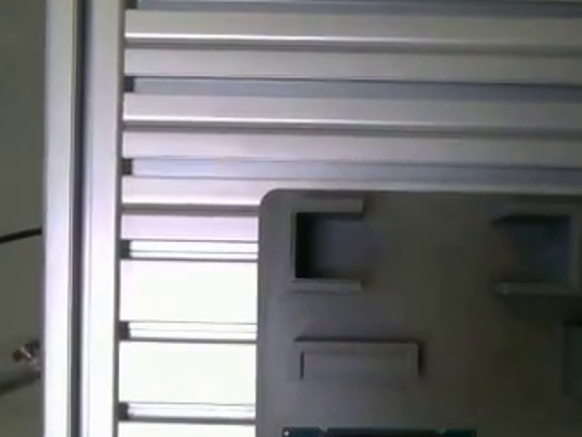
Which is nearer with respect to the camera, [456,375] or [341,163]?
[456,375]

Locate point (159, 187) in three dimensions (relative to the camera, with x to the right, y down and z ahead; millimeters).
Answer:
(-63, -14, 338)

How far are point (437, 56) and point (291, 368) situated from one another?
165mm

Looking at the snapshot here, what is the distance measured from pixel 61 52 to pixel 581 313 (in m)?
0.279

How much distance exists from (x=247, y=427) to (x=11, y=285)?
0.975 m

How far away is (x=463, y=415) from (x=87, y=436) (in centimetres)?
18.4

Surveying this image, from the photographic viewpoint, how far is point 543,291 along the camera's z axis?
0.914 feet

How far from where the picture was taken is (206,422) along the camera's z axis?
0.326m

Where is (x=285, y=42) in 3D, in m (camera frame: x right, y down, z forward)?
(-0.002, -0.084, 0.342)

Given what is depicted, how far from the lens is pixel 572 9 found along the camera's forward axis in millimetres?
334

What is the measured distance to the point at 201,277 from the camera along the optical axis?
1.091ft

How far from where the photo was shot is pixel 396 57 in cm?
33.7

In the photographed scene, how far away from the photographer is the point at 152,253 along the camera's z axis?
0.336 metres

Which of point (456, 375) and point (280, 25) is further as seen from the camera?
point (280, 25)

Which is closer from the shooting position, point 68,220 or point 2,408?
point 68,220

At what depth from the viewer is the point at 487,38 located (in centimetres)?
33.5

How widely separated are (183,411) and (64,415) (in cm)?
5.8

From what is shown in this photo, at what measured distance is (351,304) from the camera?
12.58 inches

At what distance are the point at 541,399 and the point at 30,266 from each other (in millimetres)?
1042

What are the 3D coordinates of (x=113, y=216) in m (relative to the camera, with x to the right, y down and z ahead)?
(-0.086, 0.000, 0.337)

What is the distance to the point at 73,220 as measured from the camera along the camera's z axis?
0.337 m

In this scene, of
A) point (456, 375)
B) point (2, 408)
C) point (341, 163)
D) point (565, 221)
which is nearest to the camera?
point (565, 221)

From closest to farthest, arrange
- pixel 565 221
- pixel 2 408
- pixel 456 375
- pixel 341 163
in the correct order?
pixel 565 221, pixel 456 375, pixel 341 163, pixel 2 408
